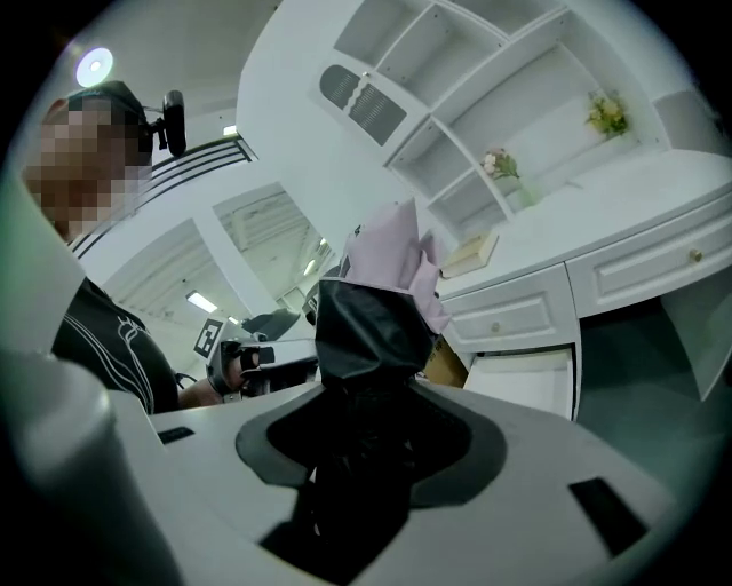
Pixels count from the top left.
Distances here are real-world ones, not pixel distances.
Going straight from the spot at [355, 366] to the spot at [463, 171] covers 100.1 centimeters.
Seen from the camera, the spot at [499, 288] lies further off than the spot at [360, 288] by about 25.8 centimeters.
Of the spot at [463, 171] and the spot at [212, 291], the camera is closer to the spot at [463, 171].
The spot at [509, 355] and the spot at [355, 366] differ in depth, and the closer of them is the spot at [355, 366].
